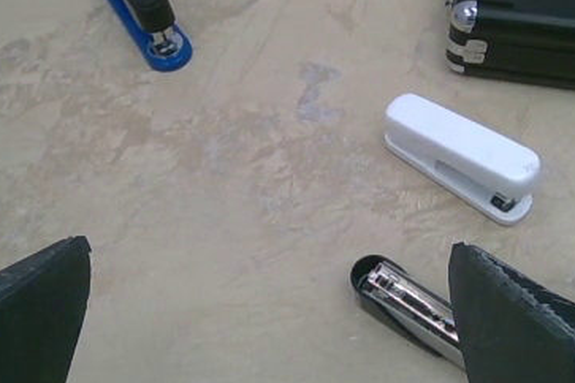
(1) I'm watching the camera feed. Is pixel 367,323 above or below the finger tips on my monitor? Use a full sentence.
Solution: Pixel 367,323 appears below the finger tips in the shot.
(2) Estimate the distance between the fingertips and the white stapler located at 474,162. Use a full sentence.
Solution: The fingertips are 0.243 meters from the white stapler located at 474,162.
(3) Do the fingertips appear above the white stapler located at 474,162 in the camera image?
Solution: No.
